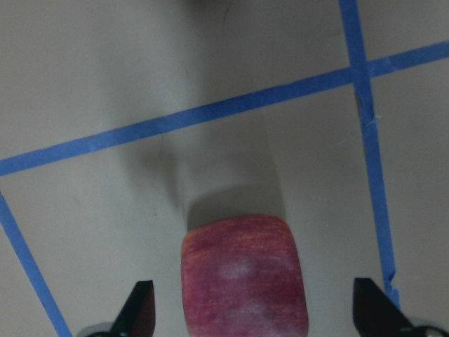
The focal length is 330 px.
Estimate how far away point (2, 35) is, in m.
0.179
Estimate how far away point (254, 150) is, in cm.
20.3
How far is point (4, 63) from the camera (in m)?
0.183
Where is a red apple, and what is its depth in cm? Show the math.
Location: (242, 277)
Opposite edges: (182, 275), (301, 275)
Size in pixels = 301 - 182 = 119 px
Physical size ~ 6.9 cm
Depth = focal length * physical size / size in pixels = 330 * 6.9 / 119 = 19.1 cm
